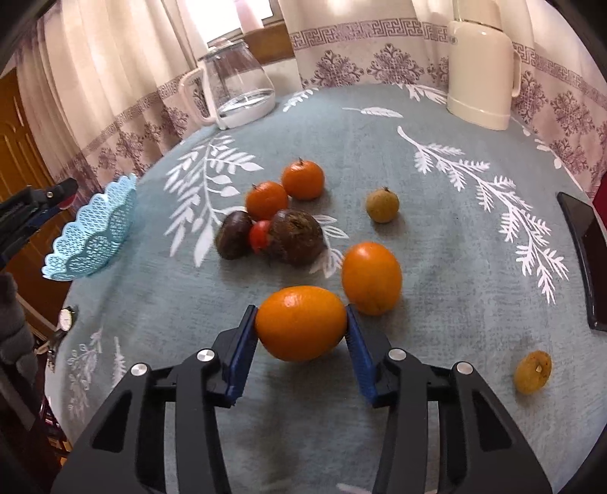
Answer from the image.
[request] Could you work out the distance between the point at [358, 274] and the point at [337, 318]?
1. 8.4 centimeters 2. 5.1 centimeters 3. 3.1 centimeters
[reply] 3
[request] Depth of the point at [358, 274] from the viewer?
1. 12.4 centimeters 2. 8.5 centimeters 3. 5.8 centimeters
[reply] 1
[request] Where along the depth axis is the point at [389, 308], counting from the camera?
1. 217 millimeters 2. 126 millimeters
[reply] 2
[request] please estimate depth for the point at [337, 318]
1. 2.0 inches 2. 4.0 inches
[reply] 2
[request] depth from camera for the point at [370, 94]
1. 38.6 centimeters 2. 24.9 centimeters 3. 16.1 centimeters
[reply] 1
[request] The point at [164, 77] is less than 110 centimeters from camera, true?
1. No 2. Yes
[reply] 2
